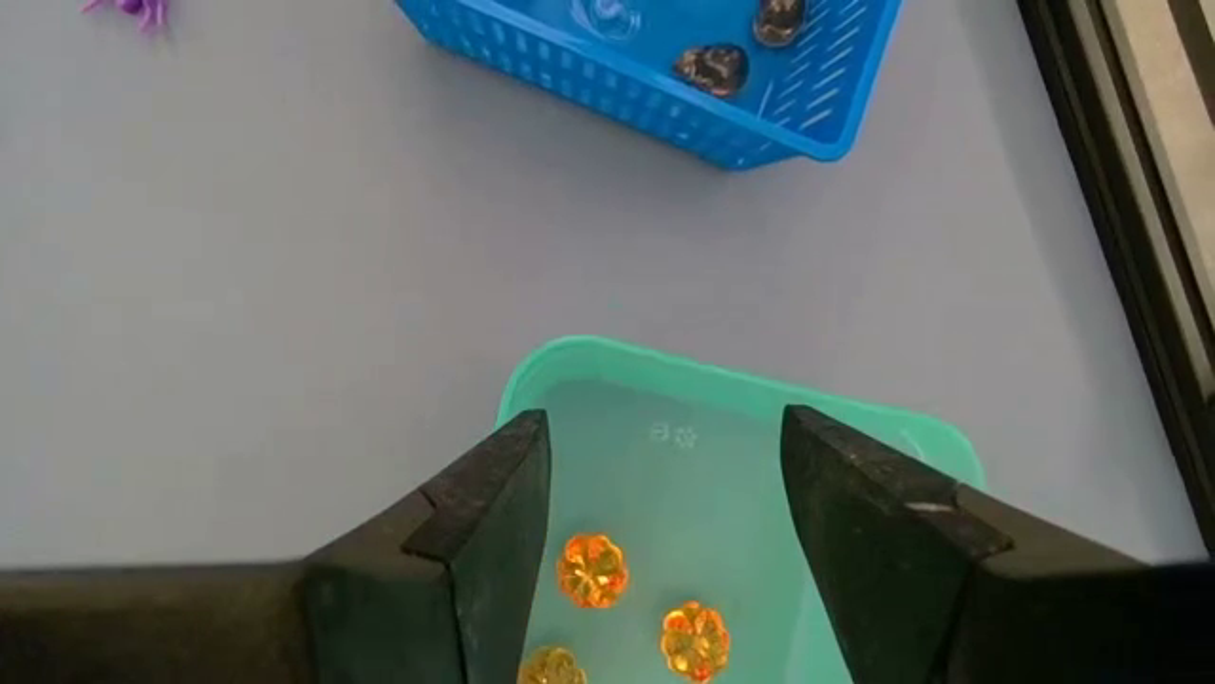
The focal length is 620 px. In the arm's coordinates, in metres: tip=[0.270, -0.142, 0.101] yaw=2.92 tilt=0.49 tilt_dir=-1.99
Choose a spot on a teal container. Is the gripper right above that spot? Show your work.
Teal container: at (665, 424)
Going straight down, the gripper lands at: (604, 435)
Error right in the image ≈ 0.021 m
Error up in the image ≈ 0.004 m
Image right, in the arm's axes = (cos(yaw), sin(yaw)) = (cos(2.92), sin(2.92)) = (-0.976, 0.220)
Image up, in the arm's axes = (-sin(yaw), cos(yaw)) = (-0.220, -0.976)
Move = error right × image right + error up × image up = 0.021 × (-0.976, 0.220) + 0.004 × (-0.220, -0.976) = (-0.021, 0.001) m
New position = tip + move = (0.270, -0.142) + (-0.021, 0.001) = (0.249, -0.141) m
Distance to move = √((-0.021)² + 0.001²) = 0.021 m
Lined up (within 0.02 m)? 0.021 ≥ 0.02, so no
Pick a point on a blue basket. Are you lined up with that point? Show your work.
Blue basket: at (589, 48)
Going straight down, the gripper lands at: (604, 435)
Error right in the image ≈ -0.011 m
Error up in the image ≈ 0.103 m
Image right, in the arm's axes = (cos(yaw), sin(yaw)) = (cos(2.92), sin(2.92)) = (-0.976, 0.220)
Image up, in the arm's axes = (-sin(yaw), cos(yaw)) = (-0.220, -0.976)
Move = error right × image right + error up × image up = -0.011 × (-0.976, 0.220) + 0.103 × (-0.220, -0.976) = (-0.012, -0.103) m
New position = tip + move = (0.270, -0.142) + (-0.012, -0.103) = (0.258, -0.245) m
Distance to move = √((-0.012)² + (-0.103)²) = 0.104 m
Lined up (within 0.02 m)? 0.104 ≥ 0.02, so no
